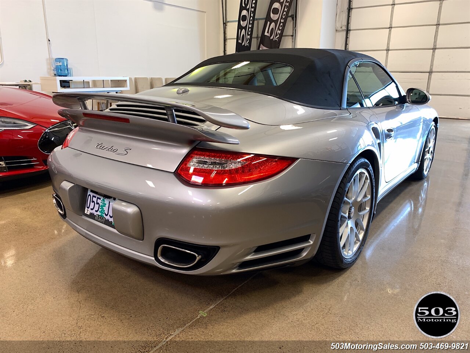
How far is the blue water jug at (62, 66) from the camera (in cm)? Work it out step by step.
Endpoints: (61, 57), (61, 76)
Real size ~ 40.8 cm
Apparent size = 76 - 57 = 19 px
Focal length ~ 340 px
Distance from the camera = focal length * real size / apparent size = 340 * 40.8 / 19 = 730.1 cm
